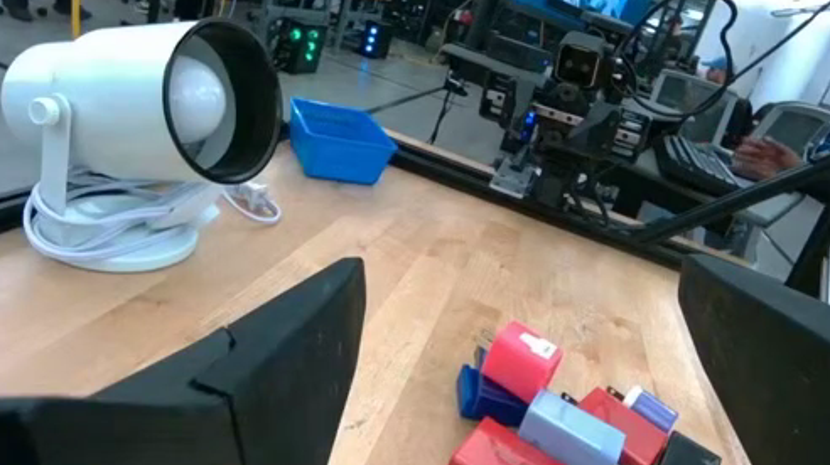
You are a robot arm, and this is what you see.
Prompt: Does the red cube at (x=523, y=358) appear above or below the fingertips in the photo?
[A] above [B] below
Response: [B] below

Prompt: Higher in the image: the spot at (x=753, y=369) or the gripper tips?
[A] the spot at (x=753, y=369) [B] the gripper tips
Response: [B] the gripper tips

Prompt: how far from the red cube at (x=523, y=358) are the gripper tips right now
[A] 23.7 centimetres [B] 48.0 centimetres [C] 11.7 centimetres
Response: [A] 23.7 centimetres

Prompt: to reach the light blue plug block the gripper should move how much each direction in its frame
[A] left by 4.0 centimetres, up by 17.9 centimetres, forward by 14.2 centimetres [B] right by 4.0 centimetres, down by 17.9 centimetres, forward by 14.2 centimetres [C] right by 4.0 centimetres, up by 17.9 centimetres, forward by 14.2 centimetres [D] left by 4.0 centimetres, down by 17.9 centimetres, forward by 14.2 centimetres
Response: [B] right by 4.0 centimetres, down by 17.9 centimetres, forward by 14.2 centimetres

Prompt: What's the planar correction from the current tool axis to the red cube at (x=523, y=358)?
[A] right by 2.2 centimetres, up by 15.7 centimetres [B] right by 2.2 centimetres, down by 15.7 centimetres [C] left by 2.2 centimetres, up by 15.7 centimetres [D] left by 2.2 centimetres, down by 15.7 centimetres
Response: [B] right by 2.2 centimetres, down by 15.7 centimetres

